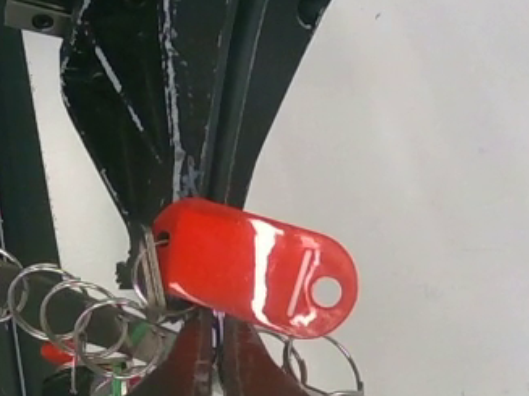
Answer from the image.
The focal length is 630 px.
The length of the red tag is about 5 cm.
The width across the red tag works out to 2 cm.
